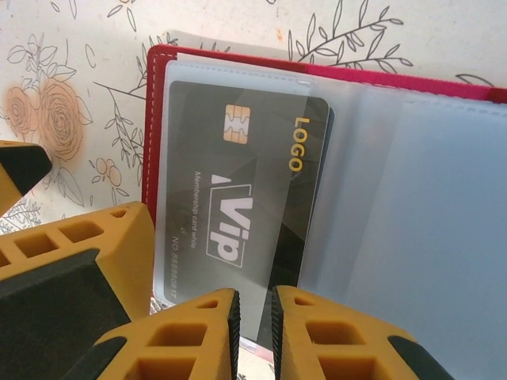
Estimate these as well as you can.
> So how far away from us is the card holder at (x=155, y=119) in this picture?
112mm.
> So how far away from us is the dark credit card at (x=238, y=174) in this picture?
96mm.
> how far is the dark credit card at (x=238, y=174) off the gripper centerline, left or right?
6mm to the left.
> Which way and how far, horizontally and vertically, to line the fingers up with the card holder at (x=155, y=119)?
36mm to the left, then 45mm up.
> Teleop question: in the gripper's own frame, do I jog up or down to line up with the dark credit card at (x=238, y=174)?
Up.
